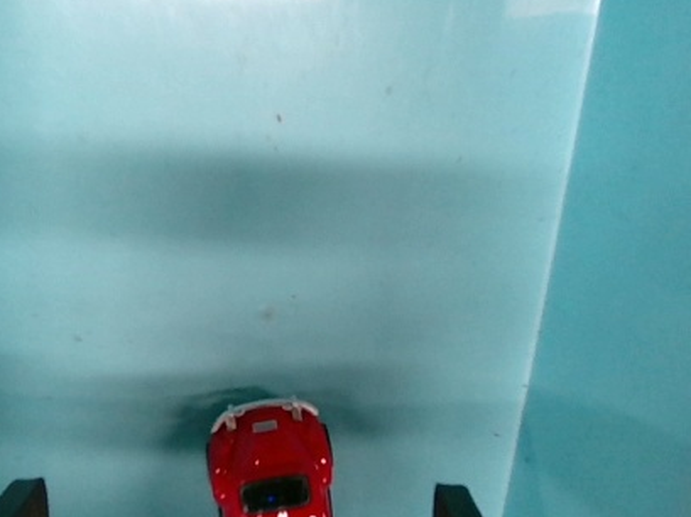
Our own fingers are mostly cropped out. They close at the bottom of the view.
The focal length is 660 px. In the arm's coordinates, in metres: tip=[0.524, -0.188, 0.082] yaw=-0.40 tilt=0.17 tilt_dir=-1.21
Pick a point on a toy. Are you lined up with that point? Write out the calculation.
Toy: pixel (269, 446)
Where the gripper would land: (230, 368)
Error right in the picture ≈ 0.012 m
Error up in the picture ≈ -0.020 m
Picture right, in the arm's axes = (cos(yaw), sin(yaw)) = (cos(-0.40), sin(-0.40)) = (0.921, -0.389)
Picture up, in the arm's axes = (-sin(yaw), cos(yaw)) = (0.389, 0.921)
Move = error right × picture right + error up × picture up = 0.012 × (0.921, -0.389) + (-0.020) × (0.389, 0.921) = (0.003, -0.023) m
Target = tip + move = (0.524, -0.188) + (0.003, -0.023) = (0.527, -0.211) m
Distance to move = √(0.003² + (-0.023)²) = 0.023 m
Lined up (within 0.02 m)? 0.023 ≥ 0.02, so no
